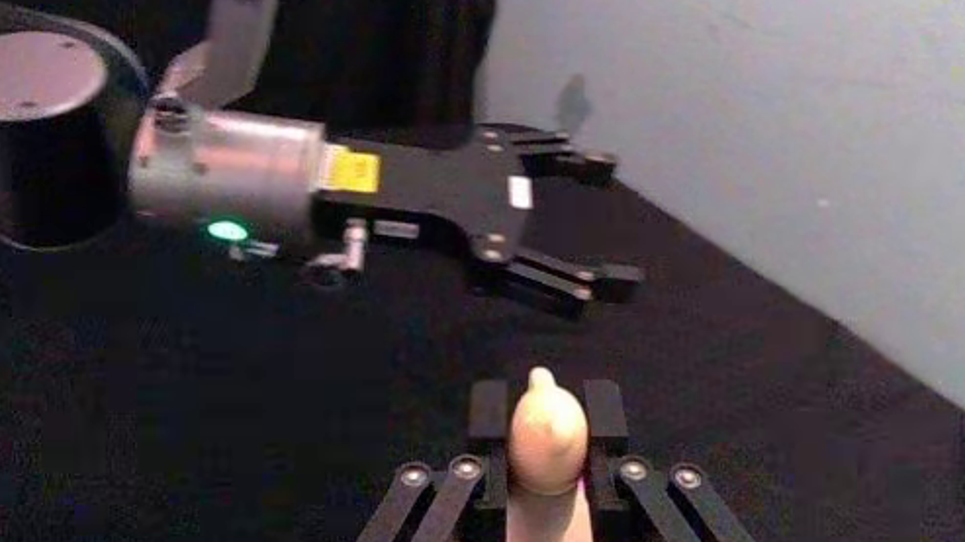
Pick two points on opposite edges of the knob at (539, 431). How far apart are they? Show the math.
Physical size ≈ 1.5 cm
Opposite edges: (509, 426), (588, 439)
Size in the image = √((588 − 509)² + (439 − 426)²) = 80 px
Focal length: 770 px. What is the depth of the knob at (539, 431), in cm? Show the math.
Distance = focal length × physical size ÷ size in the image = 770 × 1.5 ÷ 80 = 14.4 cm
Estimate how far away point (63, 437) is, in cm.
37.3
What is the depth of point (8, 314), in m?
0.47
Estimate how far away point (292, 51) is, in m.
0.92
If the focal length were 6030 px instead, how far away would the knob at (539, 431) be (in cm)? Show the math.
Distance = focal length × physical size ÷ size in the image = 6030 × 1.5 ÷ 80 = 113.1 cm
